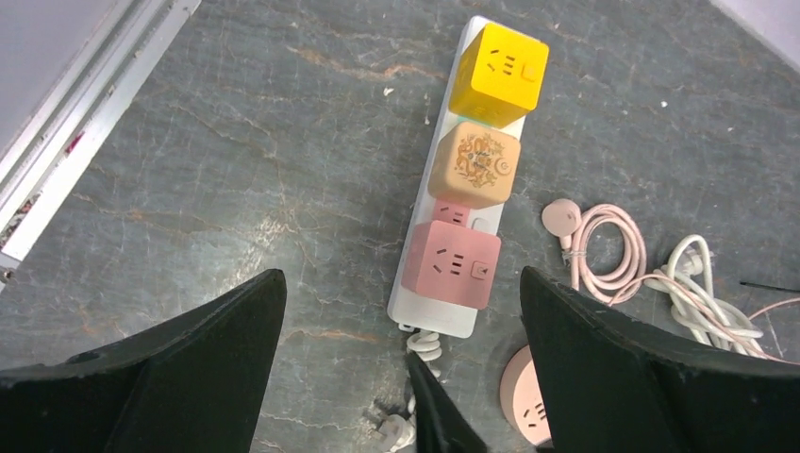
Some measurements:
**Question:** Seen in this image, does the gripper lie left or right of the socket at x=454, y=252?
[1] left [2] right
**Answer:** 1

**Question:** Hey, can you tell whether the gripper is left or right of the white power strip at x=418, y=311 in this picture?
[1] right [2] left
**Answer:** 2

